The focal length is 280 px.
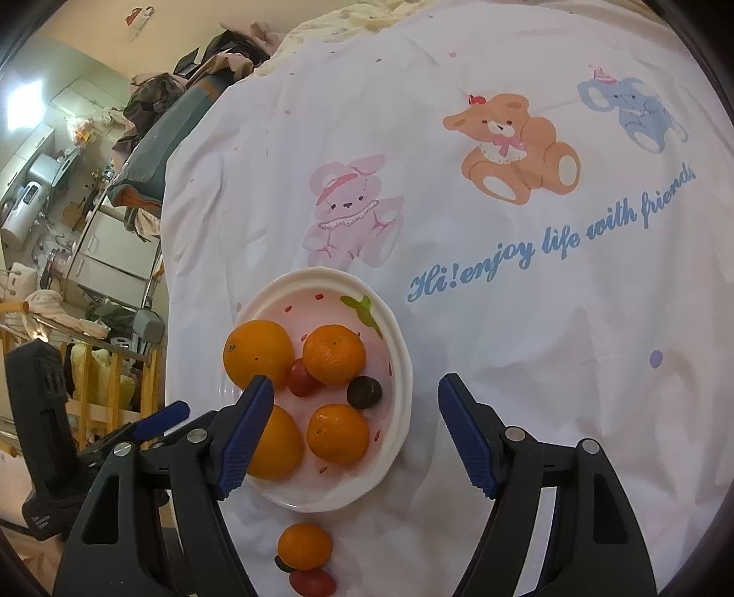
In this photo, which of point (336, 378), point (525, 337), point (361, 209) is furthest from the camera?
point (361, 209)

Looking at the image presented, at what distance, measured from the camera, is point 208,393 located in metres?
0.274

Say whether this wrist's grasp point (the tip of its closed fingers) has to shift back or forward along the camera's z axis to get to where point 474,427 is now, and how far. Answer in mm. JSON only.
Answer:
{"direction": "back", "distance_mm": 50}

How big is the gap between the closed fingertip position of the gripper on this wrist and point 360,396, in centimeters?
6.3

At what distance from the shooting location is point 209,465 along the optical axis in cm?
6.4

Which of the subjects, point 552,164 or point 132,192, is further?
point 132,192

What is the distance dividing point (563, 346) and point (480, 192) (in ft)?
0.412

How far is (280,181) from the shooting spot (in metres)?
0.324

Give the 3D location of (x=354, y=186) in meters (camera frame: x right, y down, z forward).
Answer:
(-0.001, -0.118, 0.263)

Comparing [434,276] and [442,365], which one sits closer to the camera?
[442,365]

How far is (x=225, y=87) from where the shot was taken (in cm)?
59.2

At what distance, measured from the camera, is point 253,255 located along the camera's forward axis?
307mm

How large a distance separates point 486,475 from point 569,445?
0.338 ft

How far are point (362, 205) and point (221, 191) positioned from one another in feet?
0.993

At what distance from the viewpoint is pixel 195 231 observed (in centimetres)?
38.7

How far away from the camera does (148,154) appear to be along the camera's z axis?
377 millimetres

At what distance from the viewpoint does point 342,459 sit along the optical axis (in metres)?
0.170

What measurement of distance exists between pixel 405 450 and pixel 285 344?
0.414 feet

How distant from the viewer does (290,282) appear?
0.246 metres

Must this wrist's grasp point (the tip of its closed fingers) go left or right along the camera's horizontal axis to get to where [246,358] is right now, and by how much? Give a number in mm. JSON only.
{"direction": "left", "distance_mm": 87}

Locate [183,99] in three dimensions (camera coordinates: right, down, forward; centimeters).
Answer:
(-44.3, -53.0, 47.7)

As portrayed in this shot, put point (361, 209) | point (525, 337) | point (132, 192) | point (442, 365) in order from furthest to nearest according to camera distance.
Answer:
1. point (132, 192)
2. point (361, 209)
3. point (442, 365)
4. point (525, 337)

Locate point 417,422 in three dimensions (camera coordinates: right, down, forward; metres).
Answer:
(0.039, 0.074, 0.166)

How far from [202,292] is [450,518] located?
0.362 metres

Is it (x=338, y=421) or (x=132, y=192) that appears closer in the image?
(x=338, y=421)

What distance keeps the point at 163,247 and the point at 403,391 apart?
1.514ft

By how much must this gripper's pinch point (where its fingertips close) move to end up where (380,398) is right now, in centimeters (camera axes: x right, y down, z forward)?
(1.6, 2.7, 5.6)
